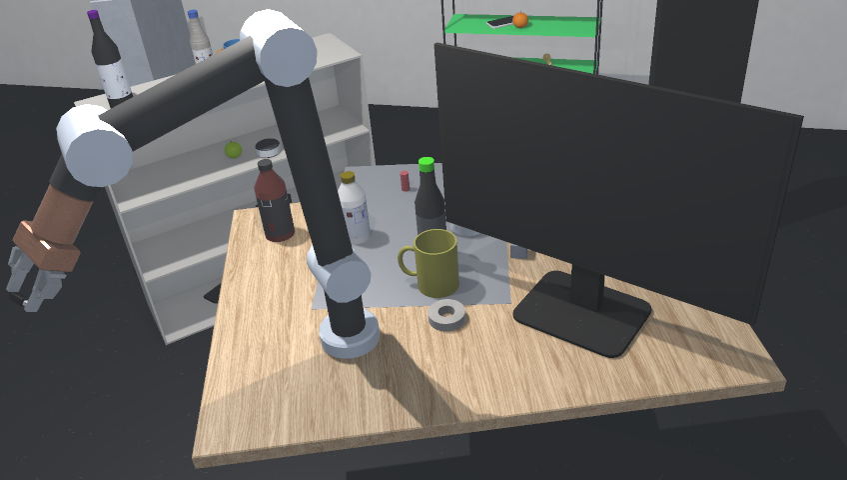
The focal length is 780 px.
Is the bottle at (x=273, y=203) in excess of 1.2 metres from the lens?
Yes
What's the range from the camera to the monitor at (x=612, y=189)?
1.28 metres
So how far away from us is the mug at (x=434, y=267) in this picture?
1.49 metres
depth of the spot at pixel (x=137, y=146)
1.07 metres
